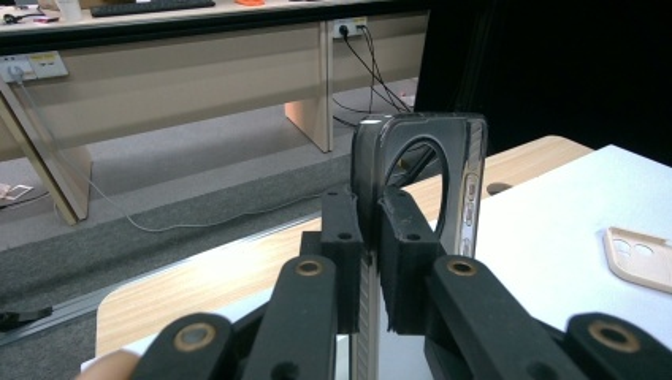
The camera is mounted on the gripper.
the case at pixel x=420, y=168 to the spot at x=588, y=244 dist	1.21m
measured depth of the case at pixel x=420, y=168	1.60m
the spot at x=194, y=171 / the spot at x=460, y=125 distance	1.84m
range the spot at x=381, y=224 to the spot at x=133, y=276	1.40m
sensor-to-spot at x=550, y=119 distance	1.21m
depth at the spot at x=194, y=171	1.78m
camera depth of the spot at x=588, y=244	0.40m
